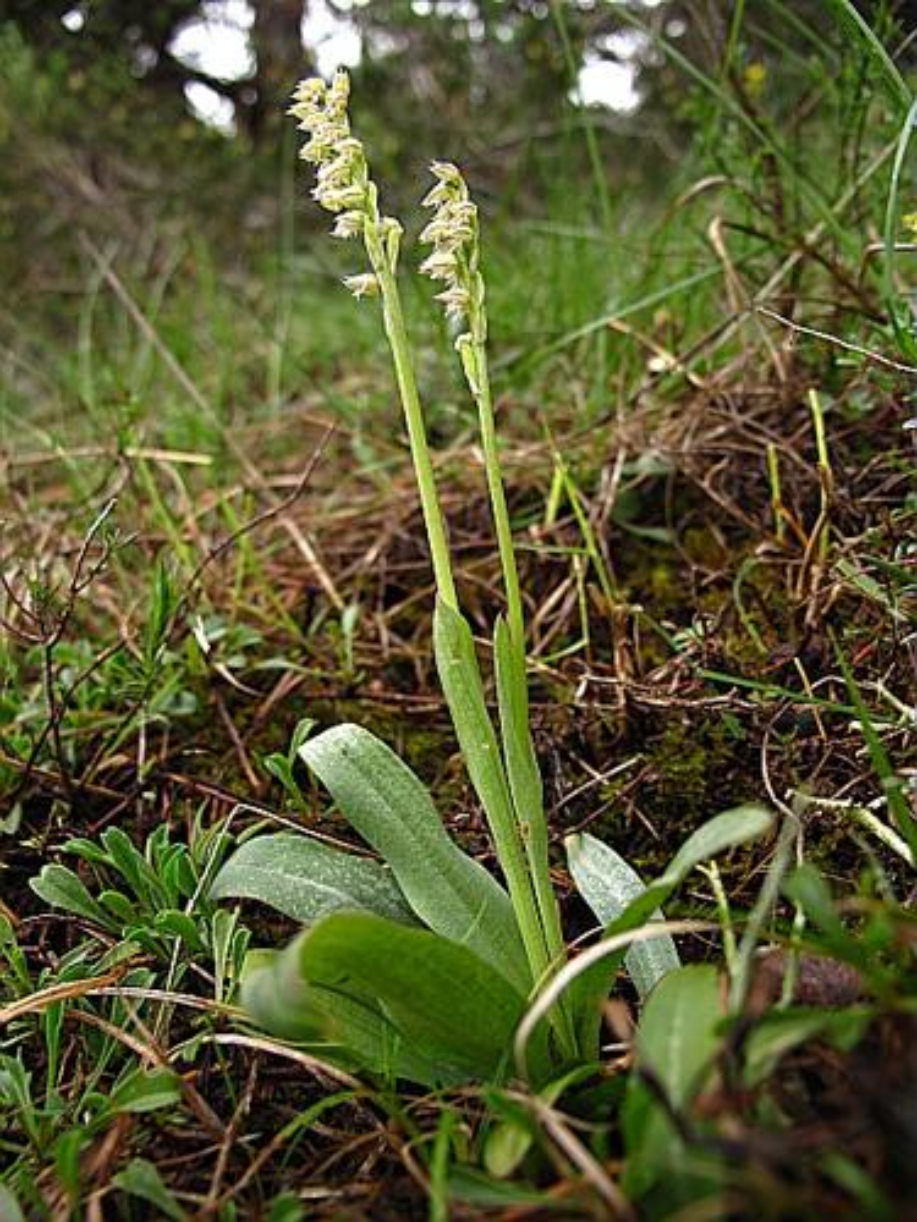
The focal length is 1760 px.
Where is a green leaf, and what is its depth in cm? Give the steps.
Position in the image: (487, 775)
Edges: (438, 600), (541, 971)
Span in the image = sqrt((541 - 438)^2 + (971 - 600)^2) = 385 px
Actual span: about 7.2 cm
Distance from the camera = focal length * actual span / span in the image = 1760 * 7.2 / 385 = 32.9 cm
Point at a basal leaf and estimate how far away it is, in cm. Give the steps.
Position in the image: (394, 993)
Edges: (255, 973), (517, 1022)
Span in the image = sqrt((517 - 255)^2 + (1022 - 973)^2) = 267 px
Actual span: about 4.6 cm
Distance from the camera = focal length * actual span / span in the image = 1760 * 4.6 / 267 = 30.3 cm
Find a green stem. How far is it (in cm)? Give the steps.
Position in the image: (517, 639)
Edges: (482, 321), (566, 1039)
Span in the image = sqrt((566 - 482)^2 + (1039 - 321)^2) = 723 px
Actual span: about 13.5 cm
Distance from the camera = focal length * actual span / span in the image = 1760 * 13.5 / 723 = 32.9 cm
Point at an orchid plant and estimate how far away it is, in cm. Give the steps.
Position in the image: (431, 900)
Edges: (343, 79), (460, 1076)
Span in the image = sqrt((460 - 343)^2 + (1076 - 79)^2) = 1004 px
Actual span: about 18.6 cm
Distance from the camera = focal length * actual span / span in the image = 1760 * 18.6 / 1004 = 32.6 cm
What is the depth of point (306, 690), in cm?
48.4
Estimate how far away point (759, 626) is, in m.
0.455
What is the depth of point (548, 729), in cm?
43.6
